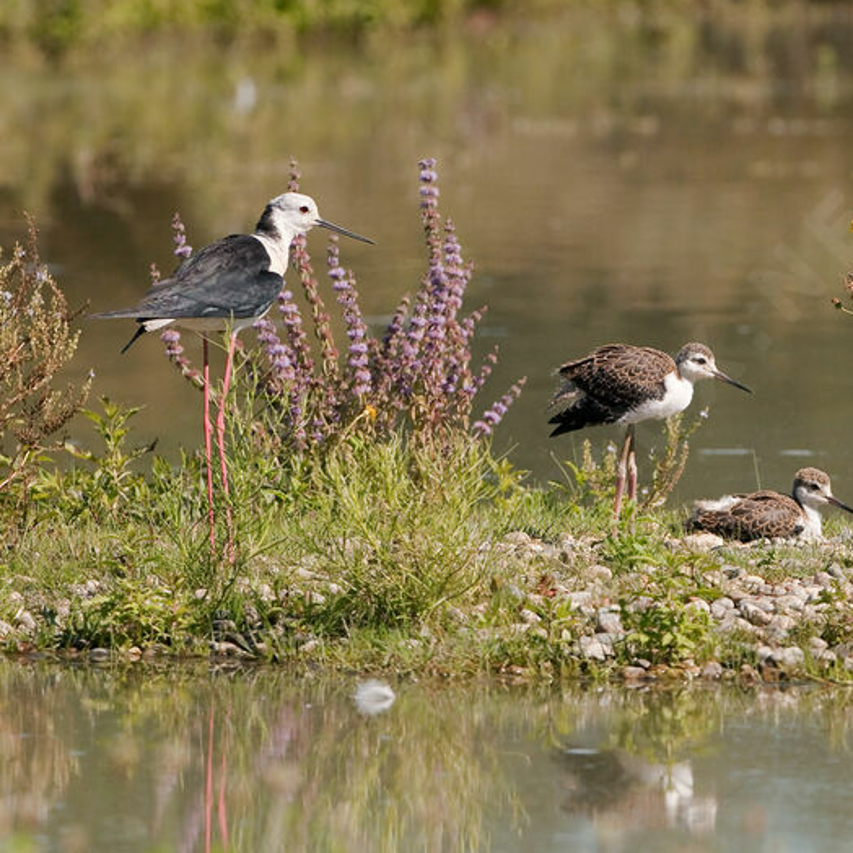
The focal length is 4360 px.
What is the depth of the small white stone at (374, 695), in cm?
1562.5
